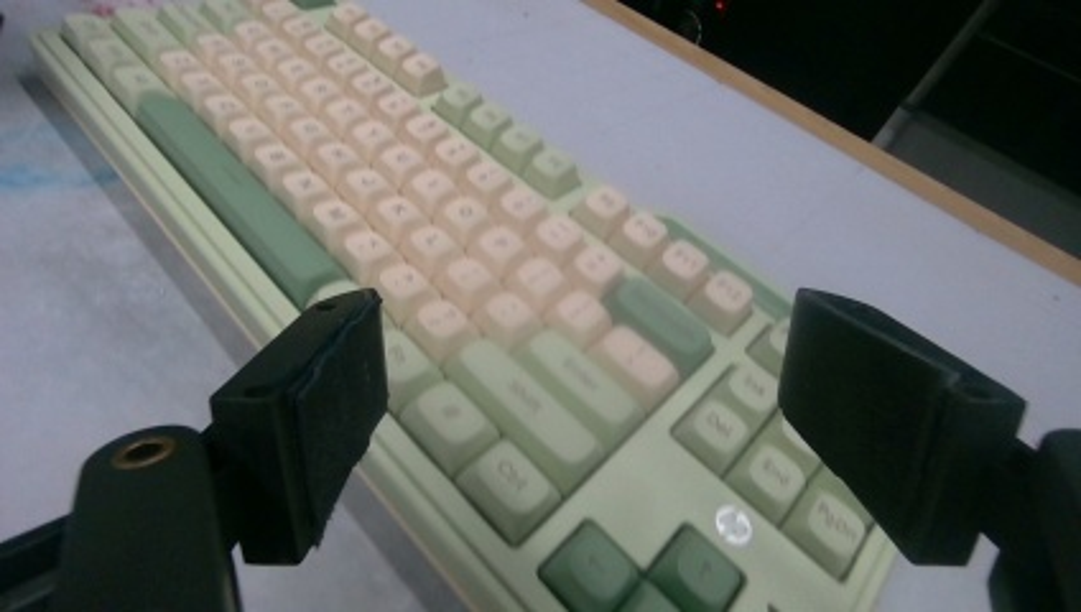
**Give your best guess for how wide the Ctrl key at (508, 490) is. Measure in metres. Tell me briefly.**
Side to side, the width of the Ctrl key at (508, 490) is about 0.021 metres.

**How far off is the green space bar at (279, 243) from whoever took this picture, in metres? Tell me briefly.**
The camera sees the green space bar at (279, 243) at a depth of 0.175 metres.

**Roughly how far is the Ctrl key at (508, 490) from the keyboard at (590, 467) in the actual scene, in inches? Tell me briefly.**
The distance separating the Ctrl key at (508, 490) and the keyboard at (590, 467) is roughly 1.0 inches.

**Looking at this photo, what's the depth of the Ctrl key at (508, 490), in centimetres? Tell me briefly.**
The camera is separated from the Ctrl key at (508, 490) by 13.7 centimetres.

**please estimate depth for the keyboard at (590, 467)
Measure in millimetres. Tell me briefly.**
The z-distance from the camera to the keyboard at (590, 467) is 150 millimetres.

